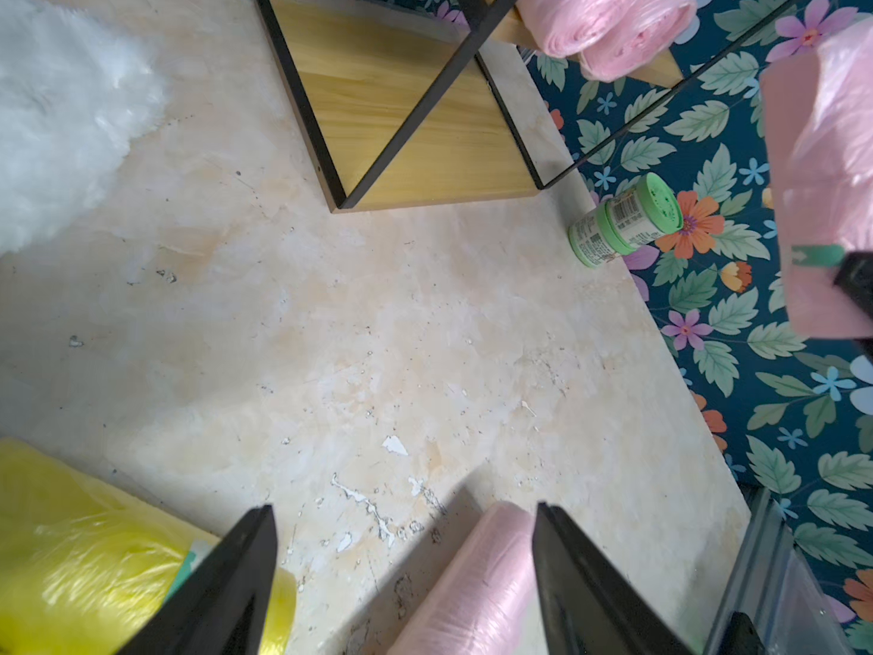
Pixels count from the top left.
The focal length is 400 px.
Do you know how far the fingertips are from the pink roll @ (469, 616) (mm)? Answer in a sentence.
The separation between the fingertips and the pink roll @ (469, 616) measures 169 millimeters.
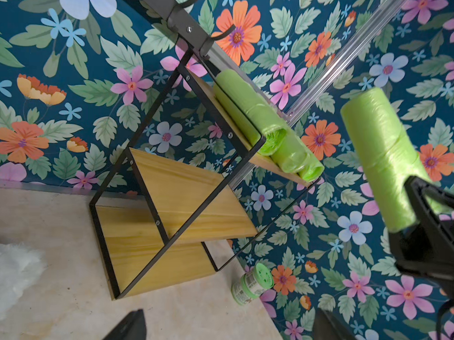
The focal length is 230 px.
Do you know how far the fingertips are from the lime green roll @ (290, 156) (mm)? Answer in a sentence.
The separation between the fingertips and the lime green roll @ (290, 156) measures 279 millimeters.
